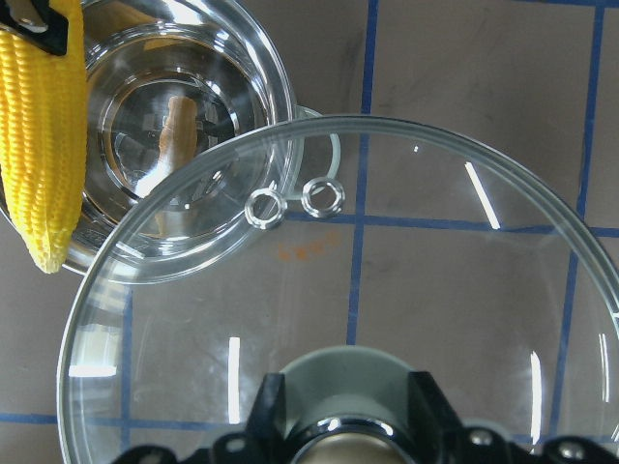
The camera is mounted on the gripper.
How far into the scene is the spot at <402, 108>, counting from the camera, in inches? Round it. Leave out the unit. 18
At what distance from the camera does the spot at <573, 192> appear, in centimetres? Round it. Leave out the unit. 48
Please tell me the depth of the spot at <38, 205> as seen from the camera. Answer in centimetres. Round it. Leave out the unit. 27
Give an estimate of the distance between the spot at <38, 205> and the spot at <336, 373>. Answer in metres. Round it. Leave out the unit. 0.23
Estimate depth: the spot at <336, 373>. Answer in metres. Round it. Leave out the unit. 0.15
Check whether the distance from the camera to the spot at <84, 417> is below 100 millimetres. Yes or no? No.
